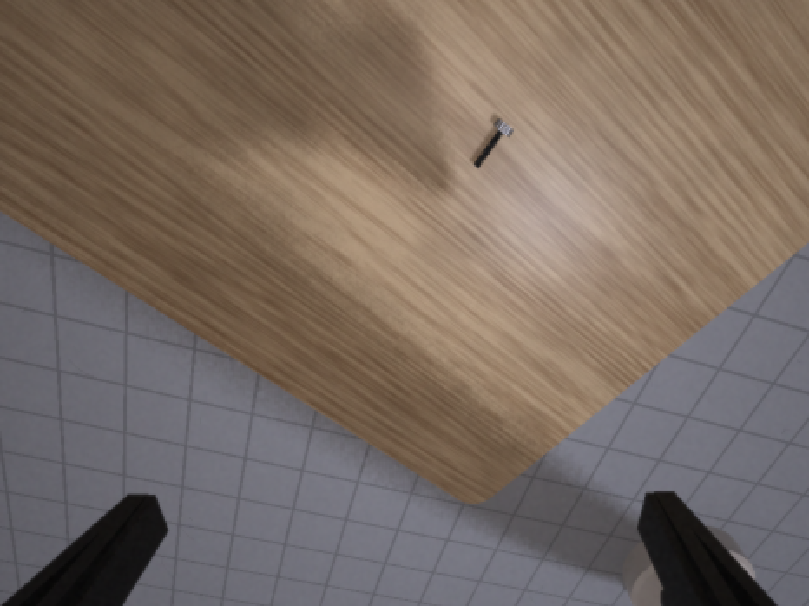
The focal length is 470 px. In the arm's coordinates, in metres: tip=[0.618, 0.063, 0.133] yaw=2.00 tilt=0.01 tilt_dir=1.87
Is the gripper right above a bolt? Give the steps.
Bolt: at (493, 141)
Where the gripper would land: (423, 263)
Error right in the picture ≈ 0.035 m
Error up in the picture ≈ 0.062 m
Picture right, in the arm's axes = (cos(yaw), sin(yaw)) = (cos(2.00), sin(2.00)) = (-0.416, 0.909)
Picture up, in the arm's axes = (-sin(yaw), cos(yaw)) = (-0.909, -0.416)
Move = error right × picture right + error up × picture up = 0.035 × (-0.416, 0.909) + 0.062 × (-0.909, -0.416) = (-0.071, 0.006) m
New position = tip + move = (0.618, 0.063) + (-0.071, 0.006) = (0.547, 0.069) m
Distance to move = √((-0.071)² + 0.006²) = 0.071 m
Lined up (within 0.02 m)? 0.071 ≥ 0.02, so no
